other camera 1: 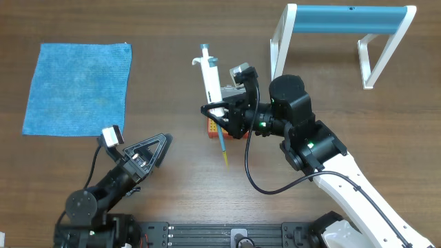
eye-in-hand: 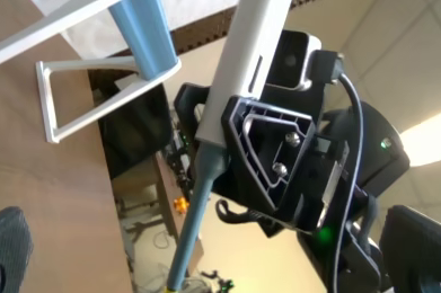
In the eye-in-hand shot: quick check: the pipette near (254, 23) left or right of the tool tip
right
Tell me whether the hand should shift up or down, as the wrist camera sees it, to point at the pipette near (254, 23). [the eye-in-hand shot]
up
